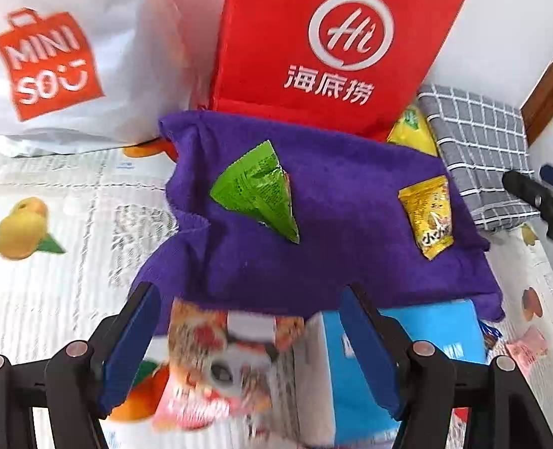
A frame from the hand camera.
The vector from the surface at 9,263 to the surface at 279,71 has a length of 12 inches.
In terms of distance to the camera, between the surface at 369,105 and the surface at 195,239 the larger belongs to the surface at 369,105.
Depth-wise, the surface at 131,303 exceeds the surface at 471,377 by 1 inch.
The distance from the surface at 131,303 to the surface at 369,105 is 12 inches.
As the crow flies, the surface at 471,377 to the surface at 198,245 is 8 inches.
